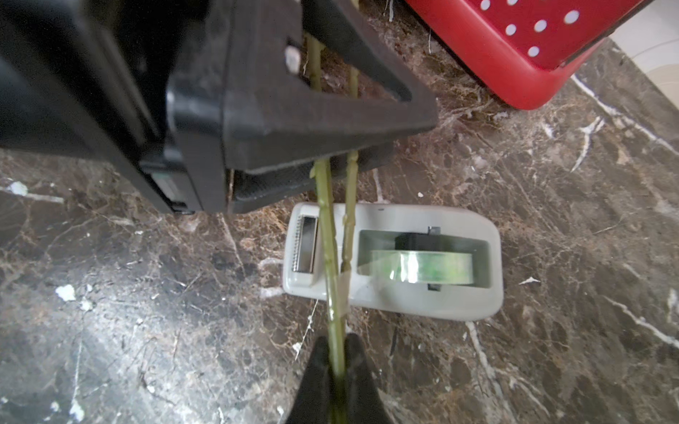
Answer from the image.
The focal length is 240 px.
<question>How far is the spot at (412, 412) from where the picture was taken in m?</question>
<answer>0.151 metres</answer>
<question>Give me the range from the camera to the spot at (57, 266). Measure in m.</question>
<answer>0.133 metres</answer>
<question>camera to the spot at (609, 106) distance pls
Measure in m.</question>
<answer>0.237 metres</answer>
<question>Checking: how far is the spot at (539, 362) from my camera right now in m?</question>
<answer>0.172 metres</answer>
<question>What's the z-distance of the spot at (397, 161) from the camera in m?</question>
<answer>0.184 metres</answer>
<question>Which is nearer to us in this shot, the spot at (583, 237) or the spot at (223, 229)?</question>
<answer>the spot at (223, 229)</answer>
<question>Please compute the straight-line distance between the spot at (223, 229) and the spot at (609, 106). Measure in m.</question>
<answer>0.361 metres</answer>
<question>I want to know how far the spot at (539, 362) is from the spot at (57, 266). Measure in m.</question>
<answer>0.308 metres</answer>
